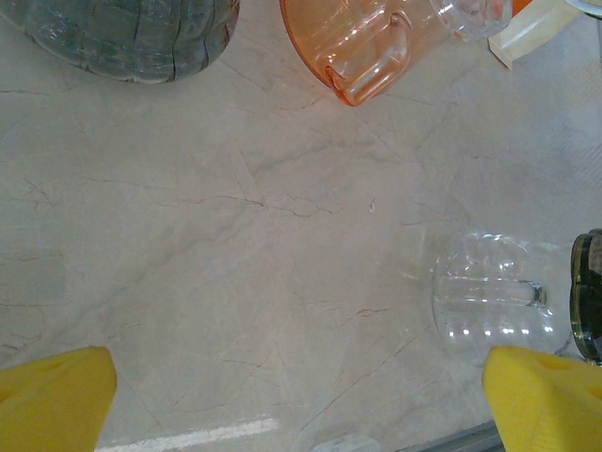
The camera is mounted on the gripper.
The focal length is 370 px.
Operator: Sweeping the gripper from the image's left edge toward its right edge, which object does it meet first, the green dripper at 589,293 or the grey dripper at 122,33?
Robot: the grey dripper
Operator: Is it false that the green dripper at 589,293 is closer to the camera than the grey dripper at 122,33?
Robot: yes
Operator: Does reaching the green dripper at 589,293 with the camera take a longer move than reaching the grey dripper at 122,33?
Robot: yes
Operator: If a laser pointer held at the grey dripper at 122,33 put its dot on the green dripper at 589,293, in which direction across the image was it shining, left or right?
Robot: right
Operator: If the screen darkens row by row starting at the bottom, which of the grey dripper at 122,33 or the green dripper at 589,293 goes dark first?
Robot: the green dripper
